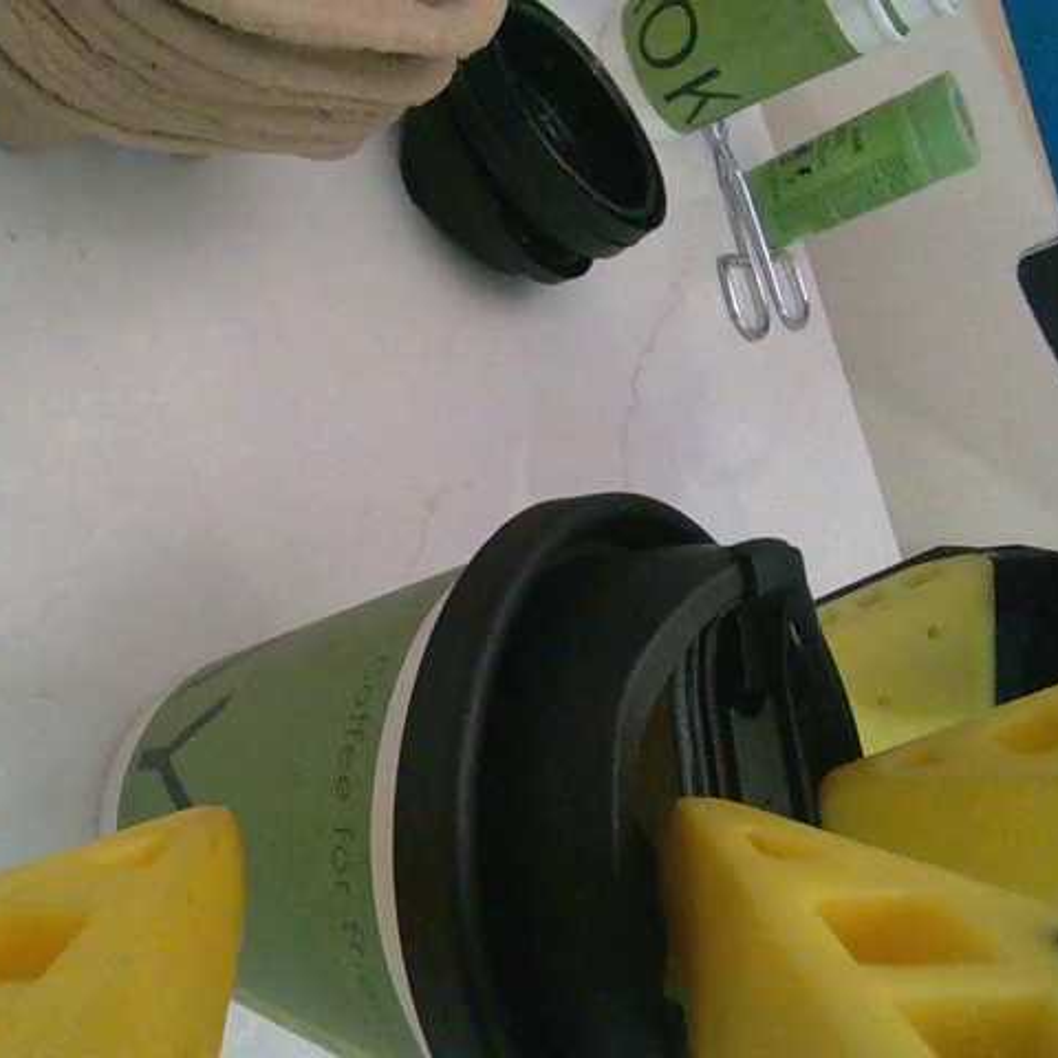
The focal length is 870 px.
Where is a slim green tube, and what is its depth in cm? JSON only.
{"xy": [907, 144], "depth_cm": 43.4}
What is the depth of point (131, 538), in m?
0.18
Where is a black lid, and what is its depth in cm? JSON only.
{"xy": [598, 618], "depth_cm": 9.2}
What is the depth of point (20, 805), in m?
0.16
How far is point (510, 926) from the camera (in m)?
0.09
